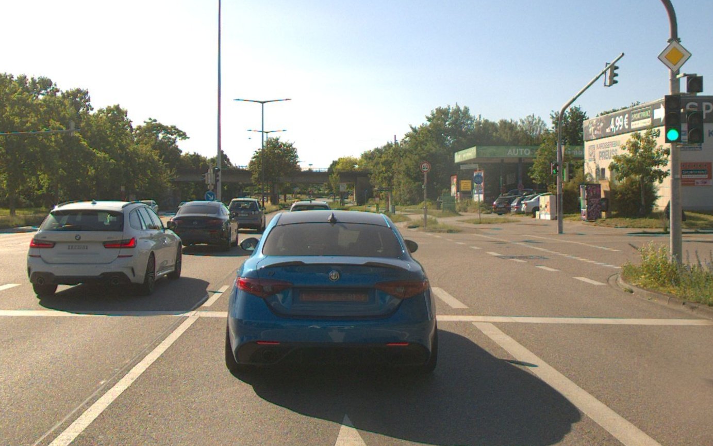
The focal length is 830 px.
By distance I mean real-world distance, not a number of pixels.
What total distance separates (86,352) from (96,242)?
3.90 m

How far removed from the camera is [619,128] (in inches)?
2106

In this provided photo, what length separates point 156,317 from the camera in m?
10.7

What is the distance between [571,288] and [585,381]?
8084 mm

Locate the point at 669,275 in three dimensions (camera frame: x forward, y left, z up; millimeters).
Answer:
(14243, -5317, -847)

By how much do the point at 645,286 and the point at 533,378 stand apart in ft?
25.7

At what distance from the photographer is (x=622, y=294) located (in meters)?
14.2

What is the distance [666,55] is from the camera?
14.5 metres

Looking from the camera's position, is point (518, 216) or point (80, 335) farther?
point (518, 216)

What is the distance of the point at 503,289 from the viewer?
14.8 m

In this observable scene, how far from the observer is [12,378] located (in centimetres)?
721

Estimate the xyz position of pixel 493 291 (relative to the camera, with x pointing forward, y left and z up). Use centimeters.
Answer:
(1443, -236, -112)

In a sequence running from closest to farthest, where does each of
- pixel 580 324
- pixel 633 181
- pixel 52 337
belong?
pixel 52 337, pixel 580 324, pixel 633 181

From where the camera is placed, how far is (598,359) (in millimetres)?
8495

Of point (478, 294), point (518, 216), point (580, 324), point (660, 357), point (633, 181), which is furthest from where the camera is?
point (518, 216)

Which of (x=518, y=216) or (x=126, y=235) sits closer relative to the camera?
(x=126, y=235)

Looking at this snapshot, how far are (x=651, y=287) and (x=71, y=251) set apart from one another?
951 cm

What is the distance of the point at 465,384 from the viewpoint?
7.11 metres

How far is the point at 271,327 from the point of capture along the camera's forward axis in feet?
21.0

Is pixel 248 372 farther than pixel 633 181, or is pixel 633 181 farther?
pixel 633 181

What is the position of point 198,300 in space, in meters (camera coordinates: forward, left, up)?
(12.61, 2.40, -1.12)

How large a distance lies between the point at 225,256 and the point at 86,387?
51.8 feet

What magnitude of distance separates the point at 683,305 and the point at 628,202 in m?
33.8
